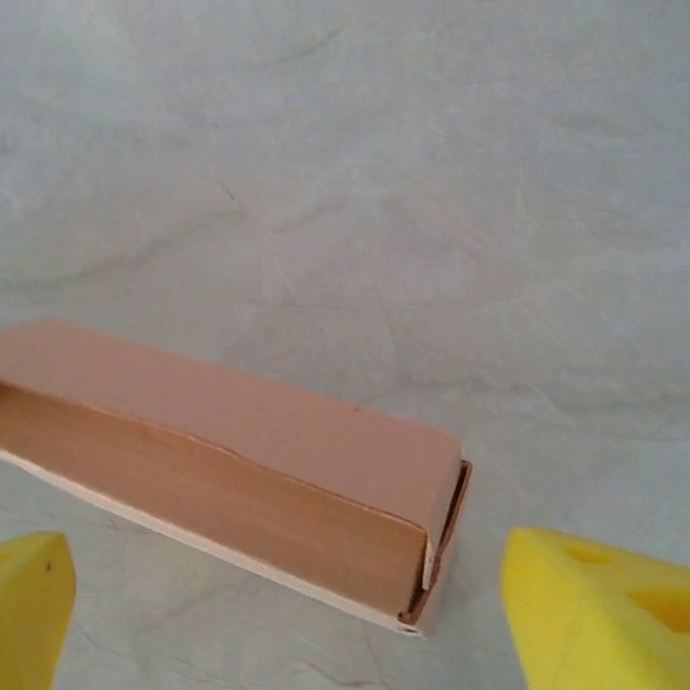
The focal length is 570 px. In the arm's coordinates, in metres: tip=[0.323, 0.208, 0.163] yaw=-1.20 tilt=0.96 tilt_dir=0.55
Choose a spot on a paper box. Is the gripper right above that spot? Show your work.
Paper box: pixel (212, 430)
Where the gripper would land: (335, 583)
Gap right in the picture ≈ -0.026 m
Gap up in the picture ≈ 0.035 m
Picture right, in the arm's axes = (cos(yaw), sin(yaw)) = (cos(-1.20), sin(-1.20)) = (0.362, -0.932)
Picture up, in the arm's axes = (-sin(yaw), cos(yaw)) = (0.932, 0.362)
Move = gap right × picture right + gap up × picture up = -0.026 × (0.362, -0.932) + 0.035 × (0.932, 0.362) = (0.023, 0.037) m
Goal = tip + move = (0.323, 0.208) + (0.023, 0.037) = (0.346, 0.245) m
Length of the move = √(0.023² + 0.037²) = 0.044 m
Lined up (within 0.02 m)? 0.044 ≥ 0.02, so no
